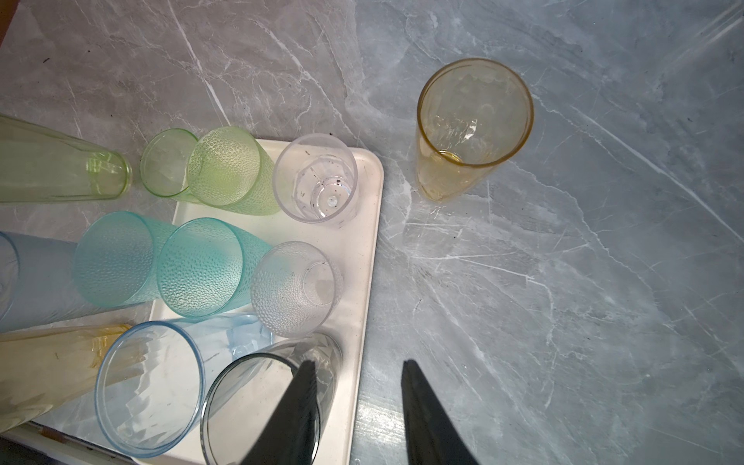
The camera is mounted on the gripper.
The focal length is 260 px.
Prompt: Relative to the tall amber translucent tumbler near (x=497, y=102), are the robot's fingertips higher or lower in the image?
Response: Lower

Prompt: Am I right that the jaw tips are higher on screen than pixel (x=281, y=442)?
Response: Yes

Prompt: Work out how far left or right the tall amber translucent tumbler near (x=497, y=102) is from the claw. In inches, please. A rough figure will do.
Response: Right by 4 in

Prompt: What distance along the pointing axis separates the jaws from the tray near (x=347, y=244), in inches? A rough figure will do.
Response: ~9 in

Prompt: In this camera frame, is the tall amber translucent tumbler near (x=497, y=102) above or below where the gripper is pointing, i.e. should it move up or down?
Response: Up

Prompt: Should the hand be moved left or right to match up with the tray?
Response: Left

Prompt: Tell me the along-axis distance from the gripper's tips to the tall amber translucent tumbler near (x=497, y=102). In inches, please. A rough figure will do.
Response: ~6 in

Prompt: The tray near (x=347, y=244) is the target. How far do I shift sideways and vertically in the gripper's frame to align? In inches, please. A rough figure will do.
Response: Left by 1 in and down by 3 in

